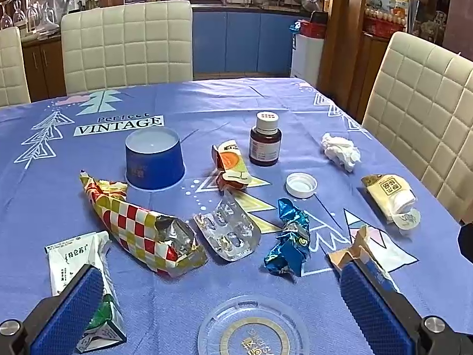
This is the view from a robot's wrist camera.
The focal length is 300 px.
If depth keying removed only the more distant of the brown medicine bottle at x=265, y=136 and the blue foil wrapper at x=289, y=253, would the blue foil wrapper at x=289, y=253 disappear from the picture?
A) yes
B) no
B
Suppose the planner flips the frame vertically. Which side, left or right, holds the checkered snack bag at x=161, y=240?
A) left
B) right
A
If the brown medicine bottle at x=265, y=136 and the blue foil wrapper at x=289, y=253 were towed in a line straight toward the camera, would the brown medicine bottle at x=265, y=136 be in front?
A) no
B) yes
A
